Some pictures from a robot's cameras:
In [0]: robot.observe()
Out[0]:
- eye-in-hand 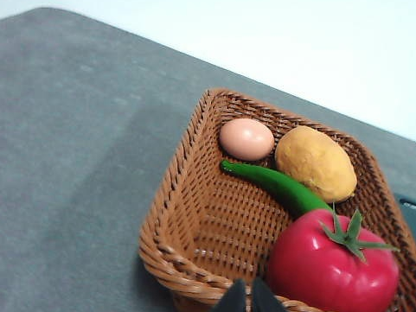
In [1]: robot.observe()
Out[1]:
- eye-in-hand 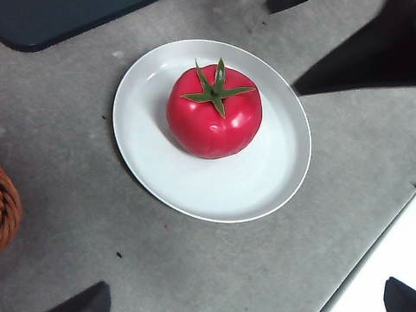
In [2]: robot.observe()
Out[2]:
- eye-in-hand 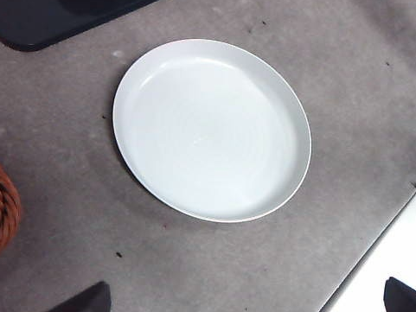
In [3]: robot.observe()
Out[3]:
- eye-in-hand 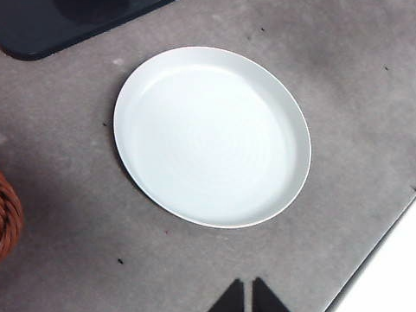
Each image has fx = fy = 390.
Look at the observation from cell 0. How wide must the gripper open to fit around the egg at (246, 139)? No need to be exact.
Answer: 6 cm
